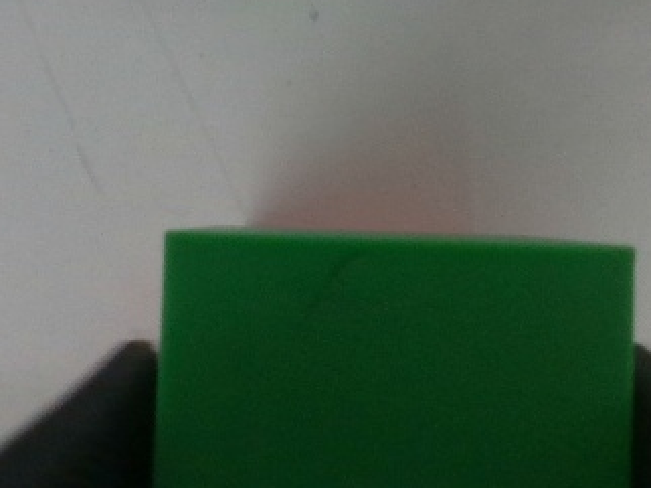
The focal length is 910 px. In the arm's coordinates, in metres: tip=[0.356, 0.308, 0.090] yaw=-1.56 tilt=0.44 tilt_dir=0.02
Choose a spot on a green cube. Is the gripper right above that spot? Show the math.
Green cube: pixel (397, 389)
Going straight down, the gripper lands at: (374, 418)
Offset right in the picture: about 0.002 m
Offset up in the picture: about 0.006 m
Picture right, in the arm's axes = (cos(yaw), sin(yaw)) = (cos(-1.56), sin(-1.56)) = (0.011, -1.000)
Picture up, in the arm's axes = (-sin(yaw), cos(yaw)) = (1.000, 0.011)
Move = offset right * picture right + offset up * picture up = 0.002 * (0.011, -1.000) + 0.006 * (1.000, 0.011) = (0.006, -0.002) m
New position = tip + move = (0.356, 0.308) + (0.006, -0.002) = (0.362, 0.306) m
Distance to move = sqrt(0.006^2 + (-0.002)^2) = 0.006 m
Lined up (within 0.02 m)? 0.006 < 0.02, so yes
